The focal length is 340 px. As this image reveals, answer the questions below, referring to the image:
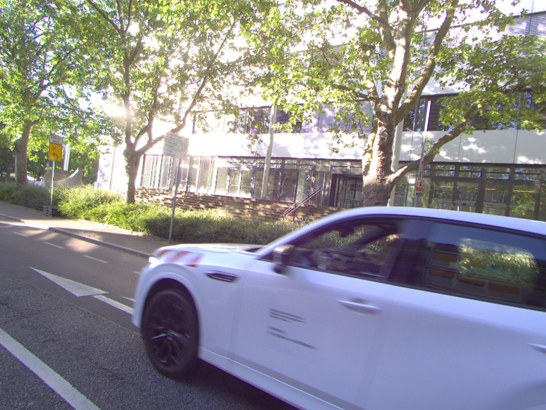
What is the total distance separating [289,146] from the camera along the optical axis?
24.3 meters

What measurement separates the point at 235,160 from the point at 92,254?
22.3 meters

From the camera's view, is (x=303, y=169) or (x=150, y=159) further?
(x=150, y=159)

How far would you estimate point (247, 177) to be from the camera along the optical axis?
36671mm

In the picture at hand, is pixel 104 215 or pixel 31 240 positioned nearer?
pixel 31 240

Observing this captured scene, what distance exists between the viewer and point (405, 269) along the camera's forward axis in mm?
3571

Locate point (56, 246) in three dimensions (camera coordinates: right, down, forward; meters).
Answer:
(-5.67, 1.06, 8.75)

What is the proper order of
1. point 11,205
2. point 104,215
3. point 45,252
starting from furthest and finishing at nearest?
point 11,205 → point 104,215 → point 45,252

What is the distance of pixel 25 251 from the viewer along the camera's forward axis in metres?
7.56

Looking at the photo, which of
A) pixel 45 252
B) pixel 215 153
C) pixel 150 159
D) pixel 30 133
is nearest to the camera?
pixel 45 252

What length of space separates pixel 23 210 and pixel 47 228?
20.7 feet

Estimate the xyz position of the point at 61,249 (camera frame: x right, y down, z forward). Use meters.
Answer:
(-5.40, 1.09, 8.53)

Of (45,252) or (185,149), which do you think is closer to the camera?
(45,252)

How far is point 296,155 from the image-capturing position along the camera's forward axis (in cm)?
2393

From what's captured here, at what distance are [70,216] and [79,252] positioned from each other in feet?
24.9

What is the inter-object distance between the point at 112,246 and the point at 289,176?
2897 cm

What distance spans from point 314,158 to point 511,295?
2056 centimetres

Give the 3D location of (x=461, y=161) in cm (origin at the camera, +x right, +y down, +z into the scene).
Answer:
(1030, -230, 1857)

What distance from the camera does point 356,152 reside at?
71.1 feet

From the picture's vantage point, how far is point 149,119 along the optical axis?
51.6 feet

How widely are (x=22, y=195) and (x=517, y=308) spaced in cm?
2090

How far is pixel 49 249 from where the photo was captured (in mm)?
8270

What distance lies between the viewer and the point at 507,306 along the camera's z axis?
2961 millimetres
